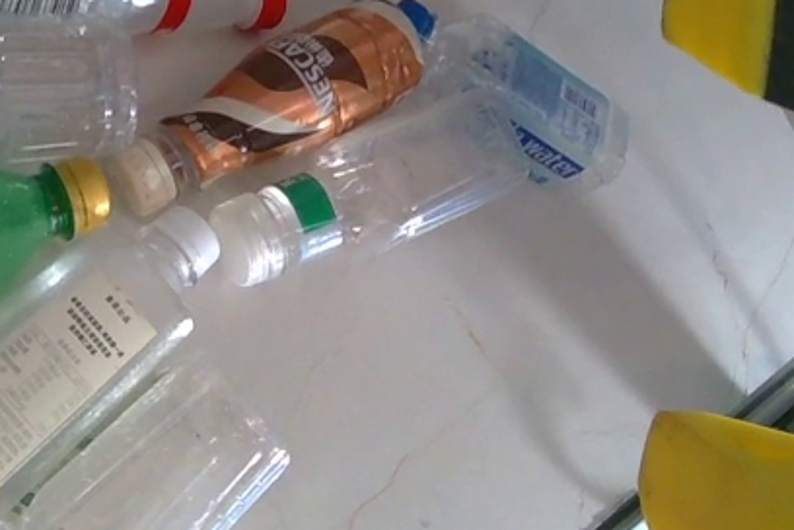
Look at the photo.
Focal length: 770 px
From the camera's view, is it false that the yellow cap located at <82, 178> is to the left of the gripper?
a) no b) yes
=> a
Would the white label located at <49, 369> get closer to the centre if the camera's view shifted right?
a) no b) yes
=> a
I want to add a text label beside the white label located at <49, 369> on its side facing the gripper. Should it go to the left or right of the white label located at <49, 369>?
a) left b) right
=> b
